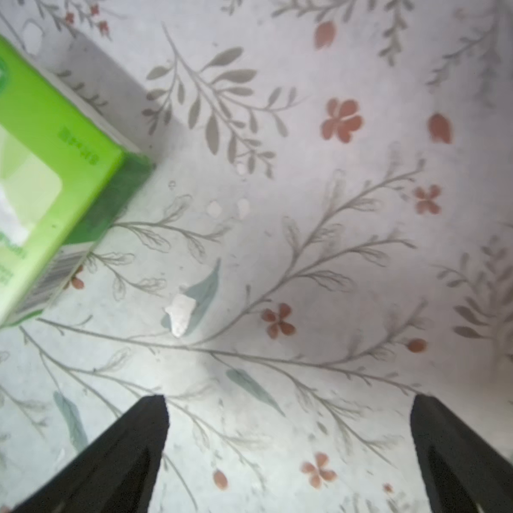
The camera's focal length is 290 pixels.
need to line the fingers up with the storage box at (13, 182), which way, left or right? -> Left
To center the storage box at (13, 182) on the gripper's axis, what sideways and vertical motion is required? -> Left by 8.7 cm; up by 6.6 cm
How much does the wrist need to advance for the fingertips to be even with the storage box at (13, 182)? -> 2.6 cm
